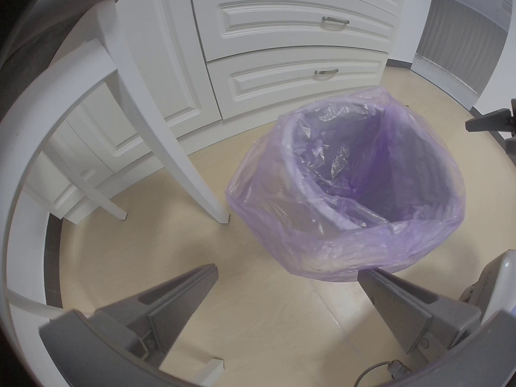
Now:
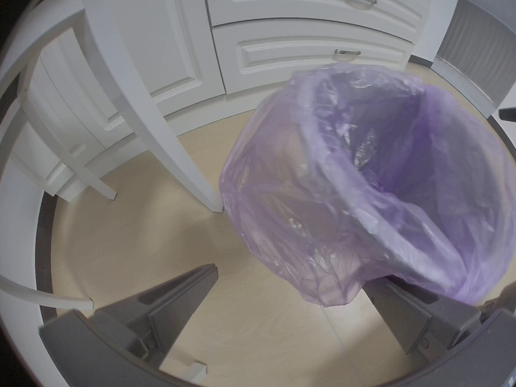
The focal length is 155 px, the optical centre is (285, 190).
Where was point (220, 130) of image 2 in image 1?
[219, 152]
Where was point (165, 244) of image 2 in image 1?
[179, 255]
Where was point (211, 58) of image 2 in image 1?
[207, 90]
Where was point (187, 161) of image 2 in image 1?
[201, 182]
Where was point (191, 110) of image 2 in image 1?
[192, 135]
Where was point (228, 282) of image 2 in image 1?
[238, 281]
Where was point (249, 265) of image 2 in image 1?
[255, 265]
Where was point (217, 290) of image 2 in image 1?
[229, 289]
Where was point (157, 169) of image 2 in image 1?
[165, 189]
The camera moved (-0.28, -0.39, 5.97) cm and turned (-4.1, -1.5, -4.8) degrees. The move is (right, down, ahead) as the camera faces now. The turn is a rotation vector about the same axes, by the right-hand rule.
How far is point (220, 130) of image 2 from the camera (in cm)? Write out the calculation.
Same point in image 1: (219, 152)
Lens distortion: too large to triangulate
Estimated depth ≈ 42.0 cm
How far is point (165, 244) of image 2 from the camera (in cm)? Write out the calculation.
Same point in image 1: (179, 255)
Lens distortion: too large to triangulate
Estimated depth ≈ 27.0 cm
